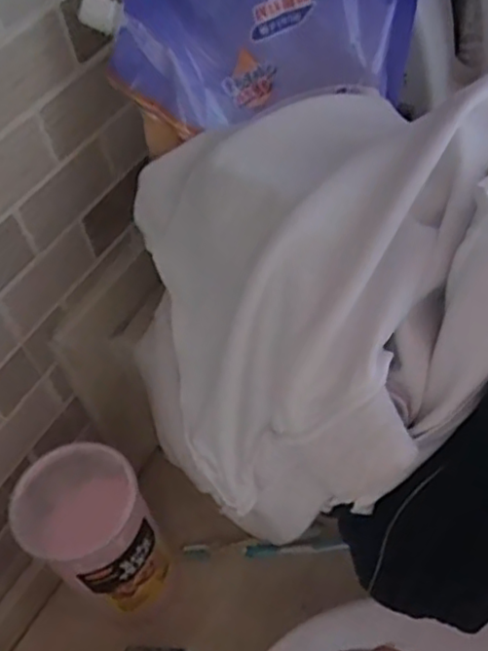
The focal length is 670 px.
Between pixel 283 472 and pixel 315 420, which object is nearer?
pixel 315 420

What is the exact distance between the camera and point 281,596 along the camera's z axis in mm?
658

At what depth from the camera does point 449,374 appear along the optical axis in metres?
0.385

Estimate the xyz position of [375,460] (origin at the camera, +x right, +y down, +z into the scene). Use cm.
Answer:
(7.2, 7.4, 36.0)

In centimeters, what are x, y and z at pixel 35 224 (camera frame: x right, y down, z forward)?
(-15.7, -7.5, 52.3)

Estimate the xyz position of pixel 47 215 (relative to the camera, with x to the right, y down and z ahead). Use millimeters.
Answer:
(-150, -83, 529)

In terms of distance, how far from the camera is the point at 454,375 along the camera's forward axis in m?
0.385

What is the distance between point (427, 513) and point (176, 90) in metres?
0.343

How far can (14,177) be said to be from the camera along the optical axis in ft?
1.620

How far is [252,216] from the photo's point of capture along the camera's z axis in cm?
43.0

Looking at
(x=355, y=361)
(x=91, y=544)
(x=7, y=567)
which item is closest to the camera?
(x=355, y=361)

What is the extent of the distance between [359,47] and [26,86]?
0.805 ft

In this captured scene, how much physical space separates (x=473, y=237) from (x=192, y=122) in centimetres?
24.7

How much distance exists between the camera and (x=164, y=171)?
1.583 ft

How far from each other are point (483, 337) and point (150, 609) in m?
0.455

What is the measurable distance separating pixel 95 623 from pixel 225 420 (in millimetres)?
347

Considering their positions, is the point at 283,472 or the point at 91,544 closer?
the point at 283,472

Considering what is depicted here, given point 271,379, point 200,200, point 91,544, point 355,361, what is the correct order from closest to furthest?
point 355,361, point 271,379, point 200,200, point 91,544

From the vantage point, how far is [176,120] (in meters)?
0.506

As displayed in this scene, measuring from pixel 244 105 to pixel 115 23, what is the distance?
0.109m

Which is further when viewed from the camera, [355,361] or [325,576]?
[325,576]

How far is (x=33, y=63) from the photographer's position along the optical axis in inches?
18.71

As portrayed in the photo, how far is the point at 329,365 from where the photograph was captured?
358 millimetres
